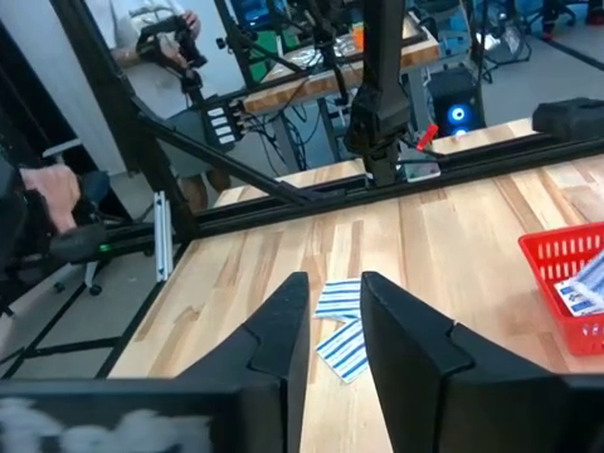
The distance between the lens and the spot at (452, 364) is 6 cm.
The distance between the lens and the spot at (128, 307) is 232 cm.
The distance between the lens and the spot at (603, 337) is 32 cm.
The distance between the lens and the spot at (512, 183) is 58 cm.
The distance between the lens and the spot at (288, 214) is 70 cm.
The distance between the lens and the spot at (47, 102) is 311 cm.
